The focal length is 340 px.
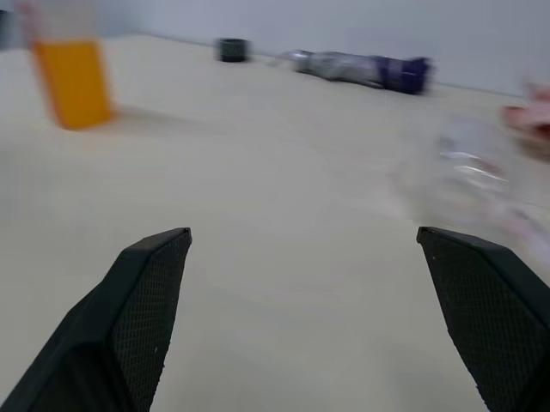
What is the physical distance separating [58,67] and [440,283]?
14.66 inches

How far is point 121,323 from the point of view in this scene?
0.198ft

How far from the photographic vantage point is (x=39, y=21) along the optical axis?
0.296 meters

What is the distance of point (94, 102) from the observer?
0.355 metres

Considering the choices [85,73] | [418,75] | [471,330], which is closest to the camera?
[471,330]

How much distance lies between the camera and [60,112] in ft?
1.087

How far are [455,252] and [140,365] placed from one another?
0.077 metres

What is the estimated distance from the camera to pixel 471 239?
8.4 cm

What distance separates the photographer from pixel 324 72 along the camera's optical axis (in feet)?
1.849

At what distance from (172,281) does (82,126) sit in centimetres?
32.6

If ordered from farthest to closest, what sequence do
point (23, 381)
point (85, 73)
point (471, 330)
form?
point (85, 73)
point (471, 330)
point (23, 381)

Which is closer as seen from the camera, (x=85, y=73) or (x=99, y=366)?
(x=99, y=366)

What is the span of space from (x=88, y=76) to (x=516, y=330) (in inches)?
15.75

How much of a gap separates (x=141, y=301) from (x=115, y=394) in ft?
0.055

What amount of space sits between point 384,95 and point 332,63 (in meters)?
0.105

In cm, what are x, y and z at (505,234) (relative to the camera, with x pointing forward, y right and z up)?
(22.1, 15.4, -1.8)

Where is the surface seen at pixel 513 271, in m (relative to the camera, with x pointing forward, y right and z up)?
(0.069, 0.049, -0.013)

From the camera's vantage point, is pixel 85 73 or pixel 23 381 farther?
pixel 85 73

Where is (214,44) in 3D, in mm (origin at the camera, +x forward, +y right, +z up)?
(771, -132, 376)

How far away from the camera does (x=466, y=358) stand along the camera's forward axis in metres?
0.078

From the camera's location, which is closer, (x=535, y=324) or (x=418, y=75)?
(x=535, y=324)

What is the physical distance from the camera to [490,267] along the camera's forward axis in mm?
71

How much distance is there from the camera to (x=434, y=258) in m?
0.095
